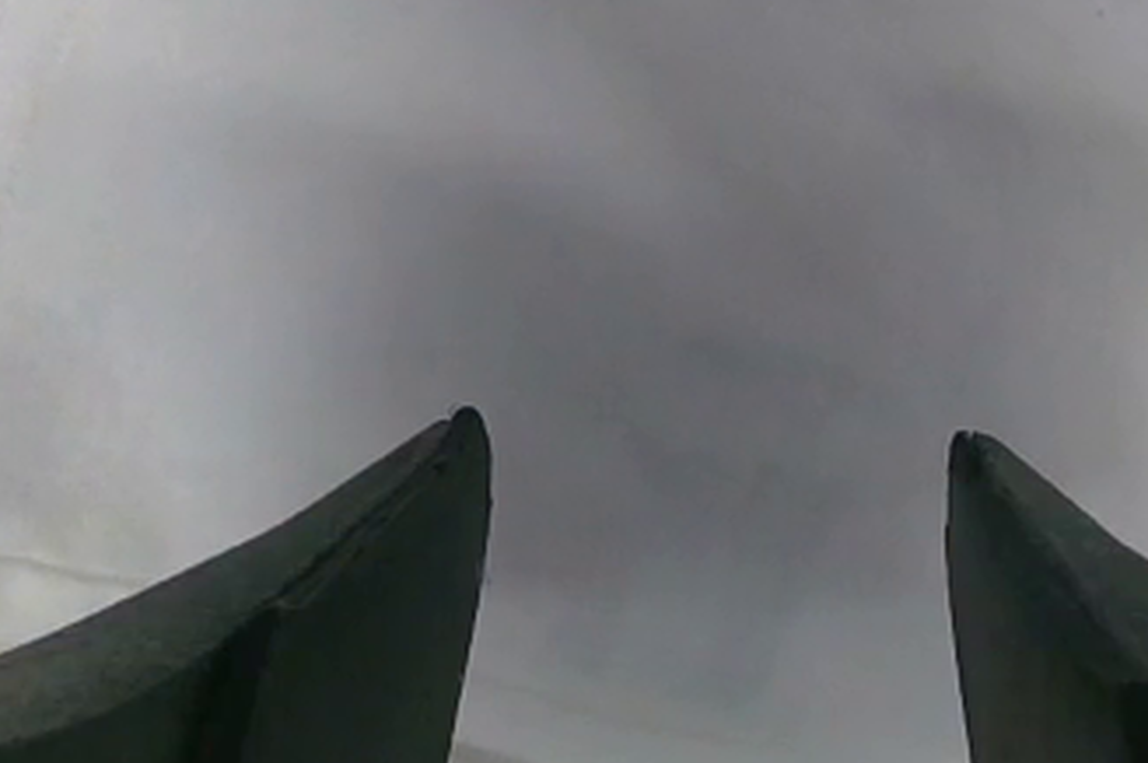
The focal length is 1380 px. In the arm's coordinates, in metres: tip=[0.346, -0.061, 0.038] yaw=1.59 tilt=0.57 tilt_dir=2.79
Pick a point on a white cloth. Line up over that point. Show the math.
White cloth: at (341, 5)
Spot straight below the gripper: (676, 360)
Gap right in the image ≈ -0.036 m
Gap up in the image ≈ 0.047 m
Image right, in the arm's axes = (cos(yaw), sin(yaw)) = (cos(1.59), sin(1.59)) = (-0.019, 1.000)
Image up, in the arm's axes = (-sin(yaw), cos(yaw)) = (-1.000, -0.019)
Move = gap right × image right + gap up × image up = -0.036 × (-0.019, 1.000) + 0.047 × (-1.000, -0.019) = (-0.046, -0.037) m
Goal = tip + move = (0.346, -0.061) + (-0.046, -0.037) = (0.300, -0.098) m
Length of the move = √((-0.046)² + (-0.037)²) = 0.059 m
Lined up to begin with (within 0.02 m)? 0.059 ≥ 0.02, so no
